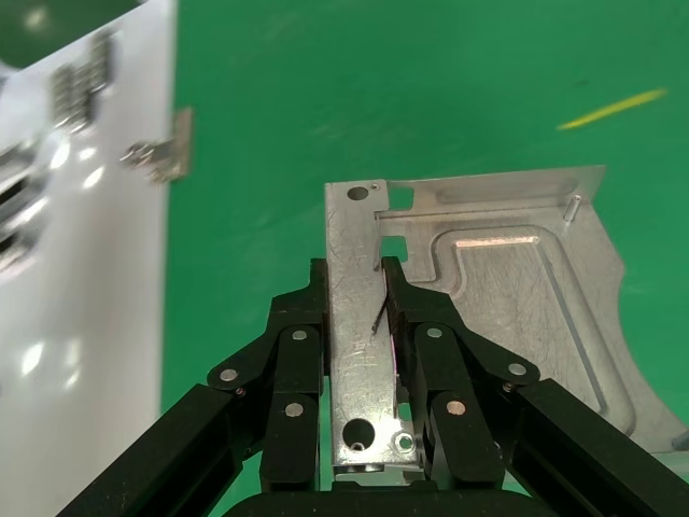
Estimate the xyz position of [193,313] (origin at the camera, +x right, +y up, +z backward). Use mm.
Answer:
(-107, -39, -327)

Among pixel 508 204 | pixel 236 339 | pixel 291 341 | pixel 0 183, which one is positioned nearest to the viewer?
pixel 291 341

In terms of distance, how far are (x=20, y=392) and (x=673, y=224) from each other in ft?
1.962

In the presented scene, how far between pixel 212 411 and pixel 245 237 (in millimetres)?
250

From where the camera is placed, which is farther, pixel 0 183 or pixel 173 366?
pixel 0 183

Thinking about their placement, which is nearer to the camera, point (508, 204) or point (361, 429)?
point (361, 429)

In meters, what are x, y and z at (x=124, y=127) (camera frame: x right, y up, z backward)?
(-0.285, 0.169, -0.592)

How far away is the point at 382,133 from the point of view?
0.331 meters

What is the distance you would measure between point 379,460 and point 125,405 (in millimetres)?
396

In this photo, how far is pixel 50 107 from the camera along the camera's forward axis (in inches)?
25.94

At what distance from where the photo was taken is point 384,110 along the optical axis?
1.110 ft

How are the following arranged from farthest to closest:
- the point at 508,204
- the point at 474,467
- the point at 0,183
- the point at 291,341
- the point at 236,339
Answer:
the point at 0,183 → the point at 236,339 → the point at 508,204 → the point at 291,341 → the point at 474,467

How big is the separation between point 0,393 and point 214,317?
0.359 meters

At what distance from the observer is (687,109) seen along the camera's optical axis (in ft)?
0.888

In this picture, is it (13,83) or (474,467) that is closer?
(474,467)

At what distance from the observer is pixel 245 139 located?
0.371m

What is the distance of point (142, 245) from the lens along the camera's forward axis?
50.4 centimetres

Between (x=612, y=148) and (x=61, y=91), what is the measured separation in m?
0.695

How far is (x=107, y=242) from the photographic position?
52.4 centimetres

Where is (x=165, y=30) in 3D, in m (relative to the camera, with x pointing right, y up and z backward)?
(-0.251, 0.319, -0.644)

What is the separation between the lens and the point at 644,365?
0.230 metres

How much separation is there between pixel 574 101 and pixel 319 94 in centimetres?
17.8

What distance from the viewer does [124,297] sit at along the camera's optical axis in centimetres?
48.6
